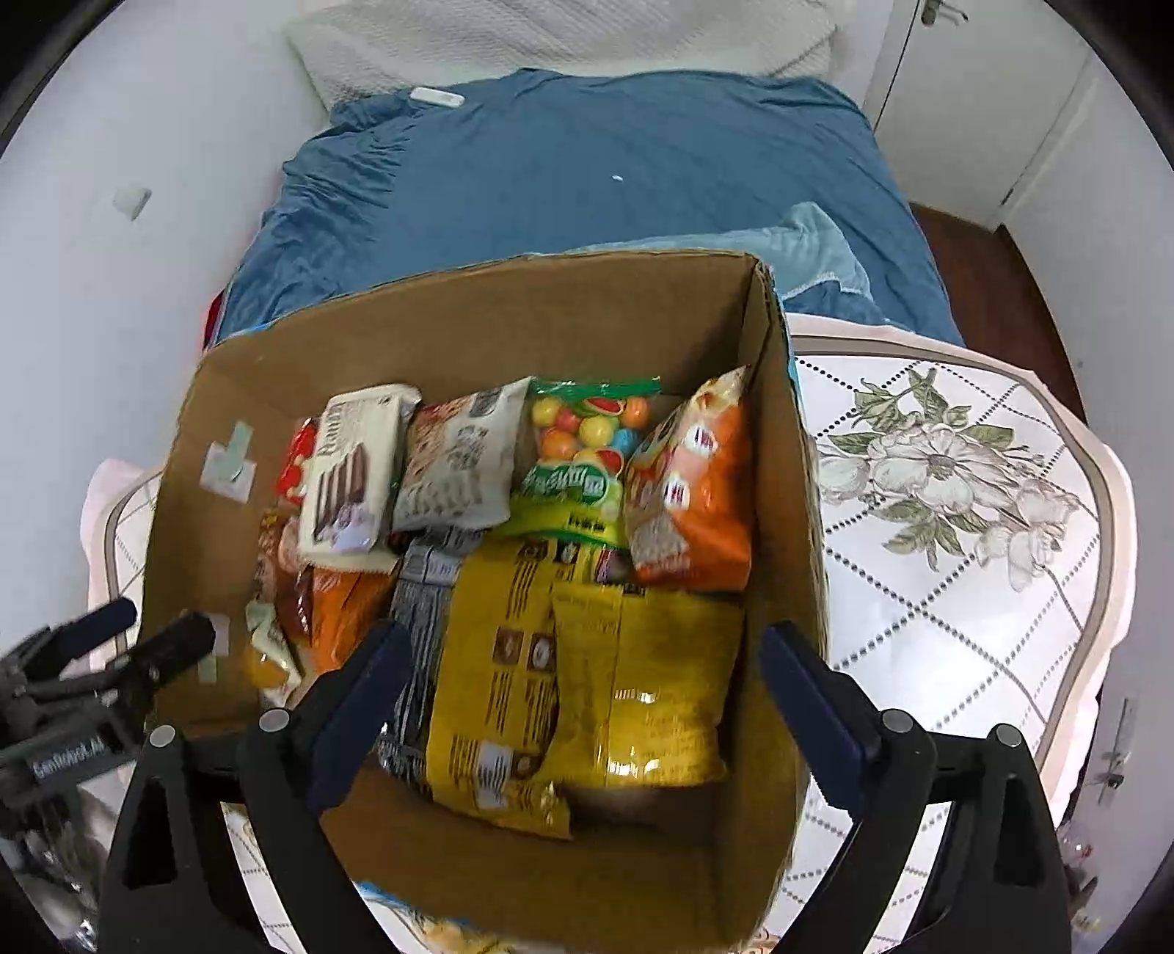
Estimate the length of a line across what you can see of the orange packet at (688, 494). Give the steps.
Actual size ≈ 7.7 cm
Edge pixels: (688, 400), (688, 588)
Apparent size = 588 - 400 = 188 px
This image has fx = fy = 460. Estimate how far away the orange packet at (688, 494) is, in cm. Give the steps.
Depth = focal length × actual size / apparent size = 460 × 7.7 / 188 = 18.8 cm
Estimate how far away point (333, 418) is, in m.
0.265
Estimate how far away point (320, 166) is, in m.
0.779
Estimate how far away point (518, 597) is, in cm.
21.0
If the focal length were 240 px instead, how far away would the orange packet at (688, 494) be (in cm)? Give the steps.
Depth = focal length × actual size / apparent size = 240 × 7.7 / 188 = 9.8 cm
